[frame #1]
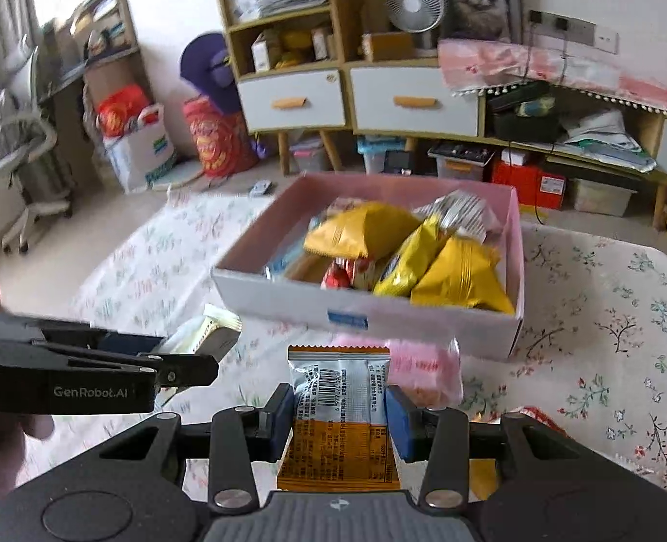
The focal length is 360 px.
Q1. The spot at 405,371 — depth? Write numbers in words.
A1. twenty-two centimetres

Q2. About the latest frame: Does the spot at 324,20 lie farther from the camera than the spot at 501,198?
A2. yes

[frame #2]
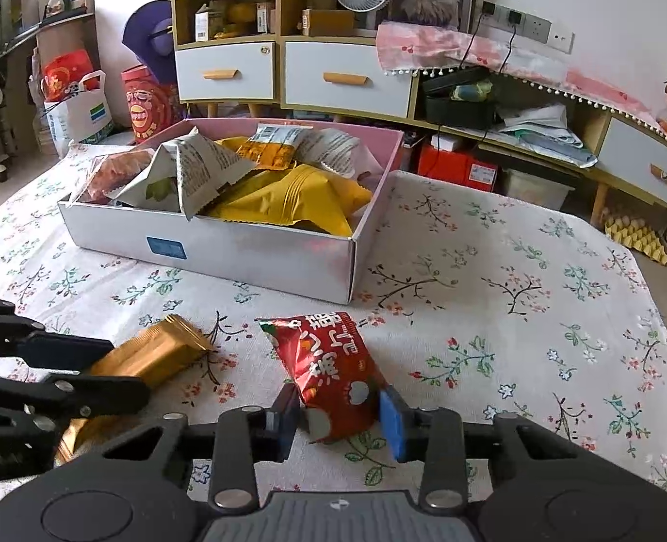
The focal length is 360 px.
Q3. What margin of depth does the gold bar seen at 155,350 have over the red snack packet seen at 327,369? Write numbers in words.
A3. three centimetres

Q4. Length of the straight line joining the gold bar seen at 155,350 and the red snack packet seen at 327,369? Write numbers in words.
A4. nine centimetres

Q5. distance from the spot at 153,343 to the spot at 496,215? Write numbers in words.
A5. twenty-nine centimetres

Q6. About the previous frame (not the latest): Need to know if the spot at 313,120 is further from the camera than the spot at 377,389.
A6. yes

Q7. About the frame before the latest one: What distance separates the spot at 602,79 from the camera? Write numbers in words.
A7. sixty-five centimetres

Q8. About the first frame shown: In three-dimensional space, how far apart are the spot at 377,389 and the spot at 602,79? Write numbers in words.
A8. one hundred four centimetres

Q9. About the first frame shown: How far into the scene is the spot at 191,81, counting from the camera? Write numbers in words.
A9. one hundred eight centimetres

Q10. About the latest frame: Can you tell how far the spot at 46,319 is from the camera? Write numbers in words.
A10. nineteen centimetres

